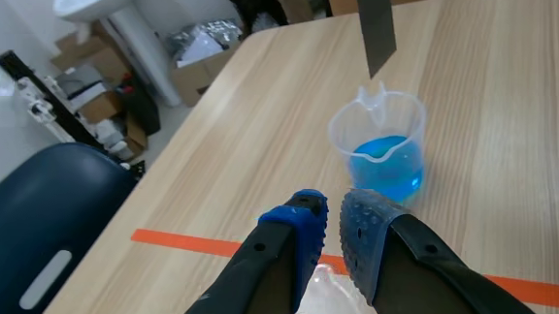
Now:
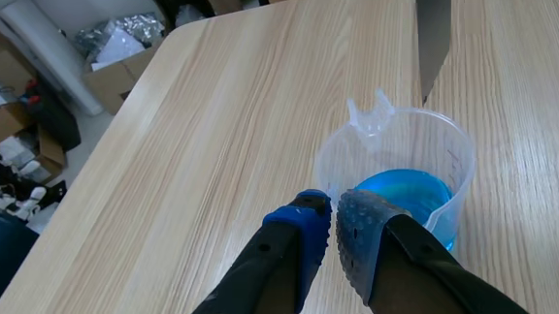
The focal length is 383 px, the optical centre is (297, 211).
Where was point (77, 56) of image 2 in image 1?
[165, 55]
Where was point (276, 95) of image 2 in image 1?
[321, 87]
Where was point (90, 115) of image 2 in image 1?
[170, 106]
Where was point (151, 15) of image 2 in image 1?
[232, 22]
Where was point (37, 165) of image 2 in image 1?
[124, 145]
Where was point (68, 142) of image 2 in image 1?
[150, 129]
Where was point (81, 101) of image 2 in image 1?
[164, 93]
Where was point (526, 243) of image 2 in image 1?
[470, 189]
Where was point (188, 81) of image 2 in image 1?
[258, 75]
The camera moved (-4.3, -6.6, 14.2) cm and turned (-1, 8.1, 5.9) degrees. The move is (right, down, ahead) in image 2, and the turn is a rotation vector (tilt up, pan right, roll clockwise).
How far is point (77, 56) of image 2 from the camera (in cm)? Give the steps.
Same point in image 1: (165, 55)
Lens distortion: small
Corrected for the turn = (165, 55) rotated by (1, -8.1, -5.9) degrees = (82, 55)
Shift in x = 82 - 77 = 5 px, too small to triangulate
Depth by eye ≈ 214.5 cm
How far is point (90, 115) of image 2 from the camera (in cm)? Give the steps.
Same point in image 1: (170, 106)
Lens distortion: small
Corrected for the turn = (170, 106) rotated by (1, -8.1, -5.9) degrees = (94, 109)
Shift in y = 109 - 115 = -6 px, too small to triangulate
Depth by eye ≈ 226.6 cm
